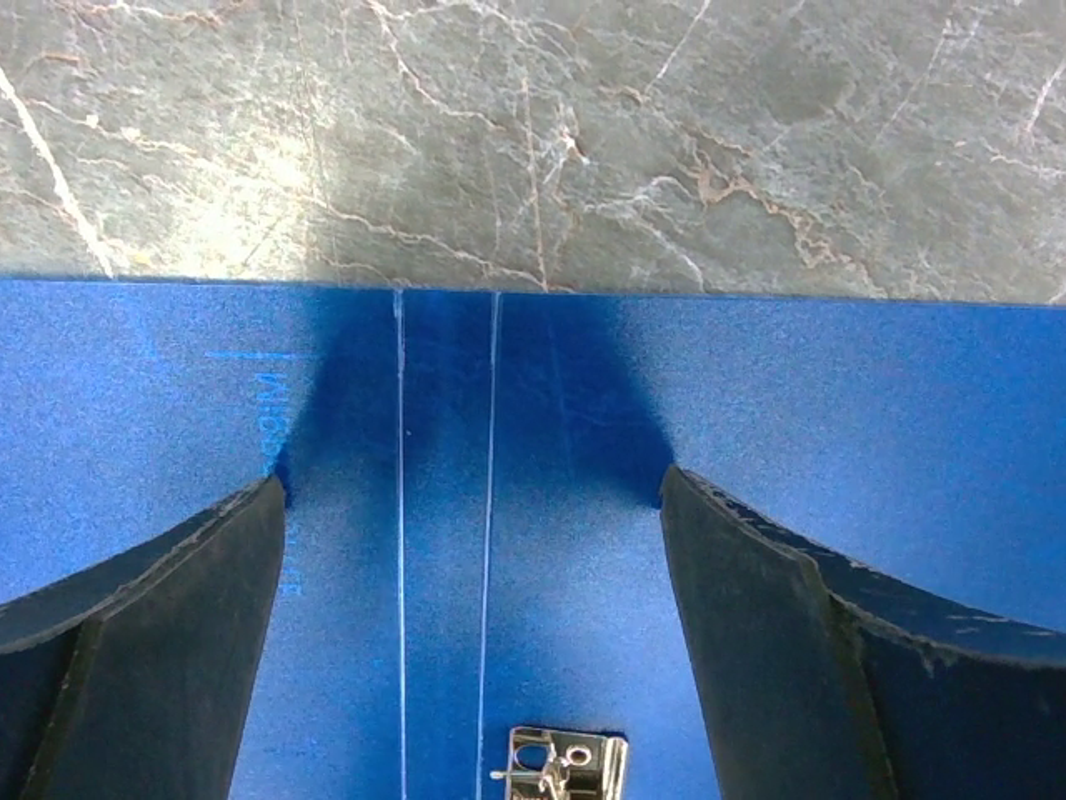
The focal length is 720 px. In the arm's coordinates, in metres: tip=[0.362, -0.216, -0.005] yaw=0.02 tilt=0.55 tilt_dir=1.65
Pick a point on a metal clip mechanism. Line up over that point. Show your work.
Metal clip mechanism: at (565, 765)
Spot straight below the gripper: (471, 492)
Gap right in the image: about 0.022 m
Gap up in the image: about -0.067 m
Image right, in the arm's axes = (cos(yaw), sin(yaw)) = (cos(0.02), sin(0.02)) = (1.000, 0.020)
Image up, in the arm's axes = (-sin(yaw), cos(yaw)) = (-0.020, 1.000)
Move = gap right * image right + gap up * image up = 0.022 * (1.000, 0.020) + (-0.067) * (-0.020, 1.000) = (0.023, -0.067) m
Goal = tip + move = (0.362, -0.216) + (0.023, -0.067) = (0.385, -0.283) m
Distance to move = sqrt(0.023^2 + (-0.067)^2) = 0.071 m
Lined up to begin with (within 0.02 m)? 0.071 >= 0.02, so no
